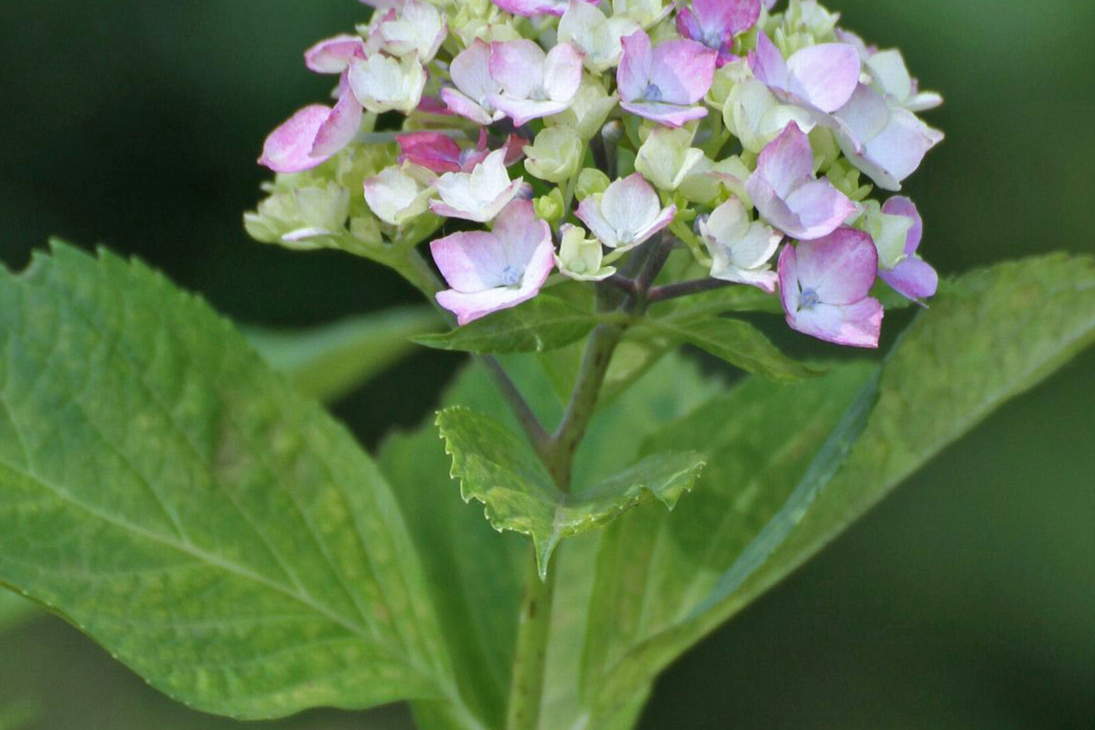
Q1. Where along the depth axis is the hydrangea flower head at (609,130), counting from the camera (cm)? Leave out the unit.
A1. 45.8

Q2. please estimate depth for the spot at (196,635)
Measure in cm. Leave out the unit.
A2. 48.5

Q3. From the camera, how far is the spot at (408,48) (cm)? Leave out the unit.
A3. 45.2

